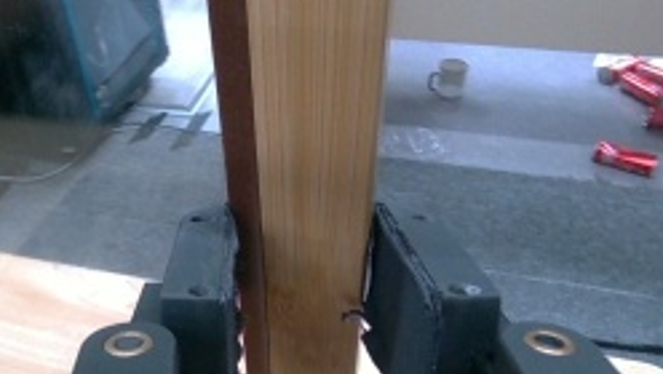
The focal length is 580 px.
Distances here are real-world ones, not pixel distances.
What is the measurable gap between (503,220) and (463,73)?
61.2 centimetres

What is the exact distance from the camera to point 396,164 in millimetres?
1642

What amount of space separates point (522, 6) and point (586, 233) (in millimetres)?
545

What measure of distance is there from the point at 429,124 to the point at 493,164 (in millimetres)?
248

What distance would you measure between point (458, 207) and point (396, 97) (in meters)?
0.541

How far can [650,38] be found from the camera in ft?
4.649

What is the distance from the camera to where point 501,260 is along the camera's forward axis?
53.31 inches

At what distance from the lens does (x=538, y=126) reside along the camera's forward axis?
70.44 inches

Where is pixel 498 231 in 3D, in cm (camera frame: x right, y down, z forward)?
(39.0, 10.7, 143.4)

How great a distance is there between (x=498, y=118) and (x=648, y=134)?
15.83 inches

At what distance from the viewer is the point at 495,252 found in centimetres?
137.4

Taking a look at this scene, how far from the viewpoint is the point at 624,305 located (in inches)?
49.55

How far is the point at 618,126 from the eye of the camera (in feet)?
5.905

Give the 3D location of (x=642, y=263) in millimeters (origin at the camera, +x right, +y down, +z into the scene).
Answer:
(676, 170, 1358)

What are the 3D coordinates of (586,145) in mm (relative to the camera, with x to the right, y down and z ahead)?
(700, -112, 1717)

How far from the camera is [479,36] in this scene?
4.810 feet

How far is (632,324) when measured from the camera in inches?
48.09
